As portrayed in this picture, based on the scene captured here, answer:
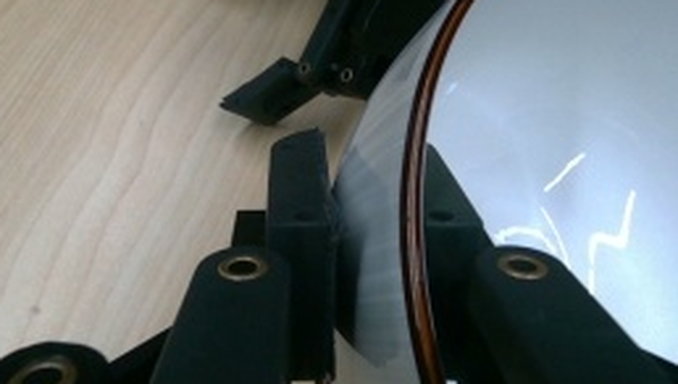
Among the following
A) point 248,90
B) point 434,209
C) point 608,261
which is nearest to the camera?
point 434,209

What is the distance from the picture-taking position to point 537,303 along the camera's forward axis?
0.232ft

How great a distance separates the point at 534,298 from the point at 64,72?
25.8 centimetres

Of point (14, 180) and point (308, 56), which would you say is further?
point (14, 180)

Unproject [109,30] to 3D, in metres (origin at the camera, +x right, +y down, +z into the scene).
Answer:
(-0.114, -0.080, 0.277)

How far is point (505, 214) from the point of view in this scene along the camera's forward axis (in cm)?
17.0

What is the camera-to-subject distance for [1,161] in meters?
0.244

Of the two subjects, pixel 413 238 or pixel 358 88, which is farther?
pixel 358 88

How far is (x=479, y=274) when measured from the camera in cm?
7.7

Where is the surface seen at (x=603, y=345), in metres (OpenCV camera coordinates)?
(0.029, 0.017, 0.064)

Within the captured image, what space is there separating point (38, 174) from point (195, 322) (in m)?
0.211

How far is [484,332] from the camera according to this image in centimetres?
7.4

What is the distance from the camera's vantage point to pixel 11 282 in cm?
22.2

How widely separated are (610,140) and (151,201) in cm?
17.6

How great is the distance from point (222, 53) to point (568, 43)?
17.5 centimetres

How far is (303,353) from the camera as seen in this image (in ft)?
0.277

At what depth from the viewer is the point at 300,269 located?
8.4cm

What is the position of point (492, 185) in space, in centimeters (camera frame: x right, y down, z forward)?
(4.4, -0.2, 16.7)

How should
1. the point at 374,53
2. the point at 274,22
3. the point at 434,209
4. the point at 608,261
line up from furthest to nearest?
the point at 274,22 → the point at 374,53 → the point at 608,261 → the point at 434,209

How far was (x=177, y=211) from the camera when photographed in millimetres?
240

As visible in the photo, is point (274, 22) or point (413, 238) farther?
point (274, 22)

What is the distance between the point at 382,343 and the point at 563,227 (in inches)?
4.29

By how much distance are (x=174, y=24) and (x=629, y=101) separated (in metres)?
0.209
